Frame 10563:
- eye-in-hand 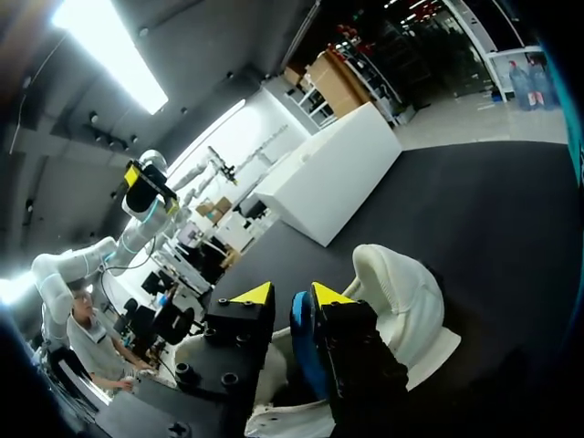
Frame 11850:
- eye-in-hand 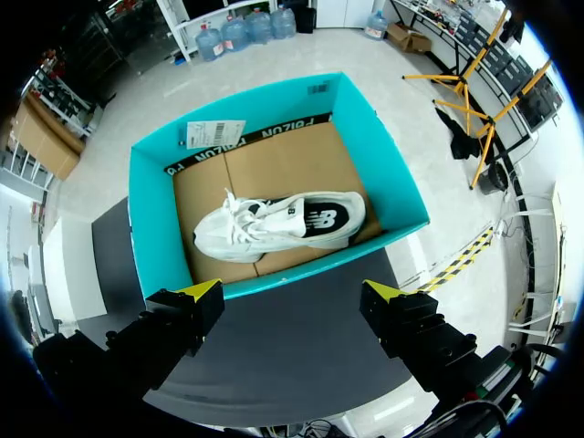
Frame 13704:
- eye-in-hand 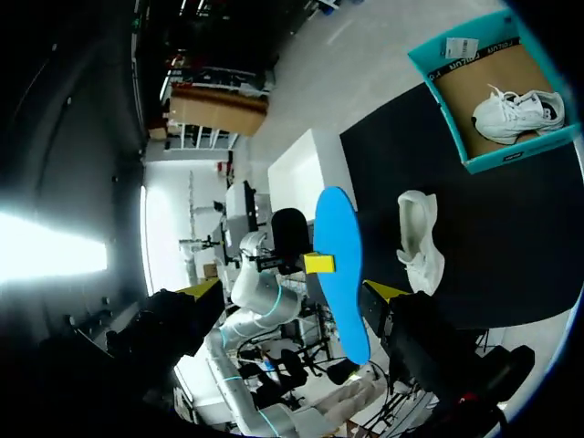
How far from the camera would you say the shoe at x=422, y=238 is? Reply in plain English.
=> Looks like 0.36 m.
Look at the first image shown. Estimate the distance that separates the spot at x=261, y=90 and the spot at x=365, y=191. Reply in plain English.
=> I'd say 5.10 m.
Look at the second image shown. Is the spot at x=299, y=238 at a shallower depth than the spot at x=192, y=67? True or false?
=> true
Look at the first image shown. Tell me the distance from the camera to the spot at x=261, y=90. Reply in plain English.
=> The spot at x=261, y=90 sits about 4.21 m away.
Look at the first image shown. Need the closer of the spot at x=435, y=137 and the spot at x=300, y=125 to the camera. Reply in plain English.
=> The spot at x=435, y=137 is the nearer one.
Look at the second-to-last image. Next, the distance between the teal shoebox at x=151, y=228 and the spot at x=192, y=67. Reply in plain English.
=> Roughly 2.36 m.
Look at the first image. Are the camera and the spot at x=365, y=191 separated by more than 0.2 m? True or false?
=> true
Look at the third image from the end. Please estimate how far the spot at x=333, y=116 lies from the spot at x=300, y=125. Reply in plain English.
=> Best guess: 0.93 m.
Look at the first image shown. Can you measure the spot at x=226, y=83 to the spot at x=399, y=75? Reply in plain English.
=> roughly 4.03 m
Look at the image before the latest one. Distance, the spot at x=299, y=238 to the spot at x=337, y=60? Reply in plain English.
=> It comes to 2.06 m.
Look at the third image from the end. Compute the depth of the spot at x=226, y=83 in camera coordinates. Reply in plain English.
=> I'd estimate 3.88 m.
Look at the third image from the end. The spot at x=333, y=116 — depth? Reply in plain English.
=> Around 4.00 m.
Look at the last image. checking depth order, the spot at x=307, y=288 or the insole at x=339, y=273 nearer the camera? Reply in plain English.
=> The insole at x=339, y=273, by the look of it.
